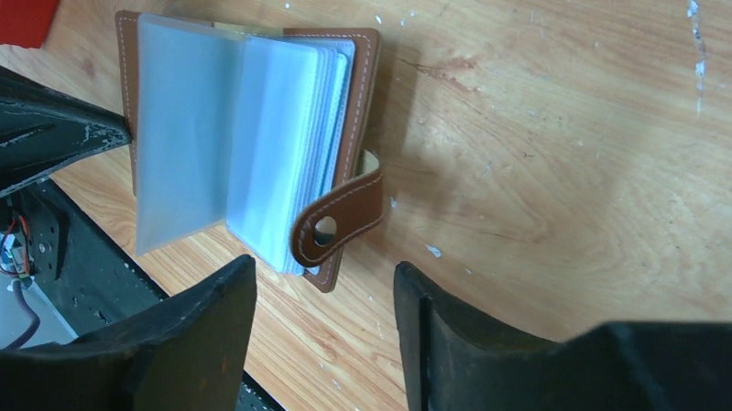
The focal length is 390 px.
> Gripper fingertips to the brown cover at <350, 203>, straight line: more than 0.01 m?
Yes
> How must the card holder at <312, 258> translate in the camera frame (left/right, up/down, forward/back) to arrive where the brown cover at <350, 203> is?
Right: 0.013 m, up: 0.020 m, forward: 0.001 m
